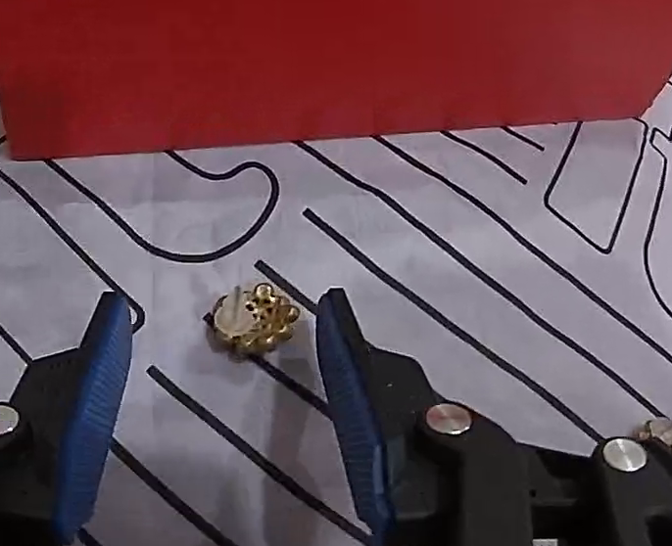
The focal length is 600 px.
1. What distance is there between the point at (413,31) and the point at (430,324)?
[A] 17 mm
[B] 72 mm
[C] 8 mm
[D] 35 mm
[B]
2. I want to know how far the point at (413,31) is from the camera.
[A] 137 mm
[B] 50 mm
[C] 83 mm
[A]
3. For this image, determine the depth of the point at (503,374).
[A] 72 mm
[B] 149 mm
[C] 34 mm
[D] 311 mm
[B]
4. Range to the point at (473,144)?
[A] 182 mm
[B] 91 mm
[A]
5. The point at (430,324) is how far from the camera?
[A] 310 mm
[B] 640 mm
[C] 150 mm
[C]
